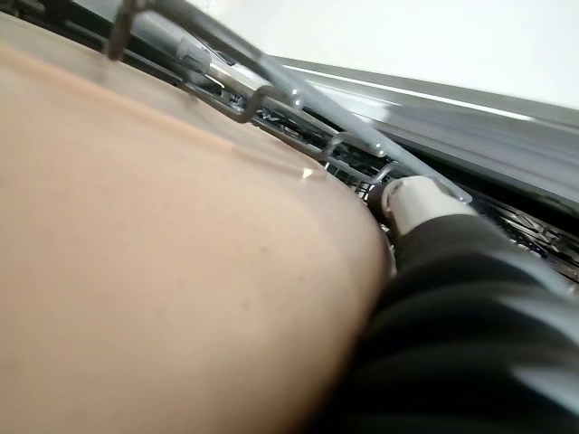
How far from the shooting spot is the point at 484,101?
0.161 meters

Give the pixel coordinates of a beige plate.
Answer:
[163, 252]

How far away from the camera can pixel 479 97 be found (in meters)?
0.163

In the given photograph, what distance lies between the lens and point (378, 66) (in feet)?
0.720
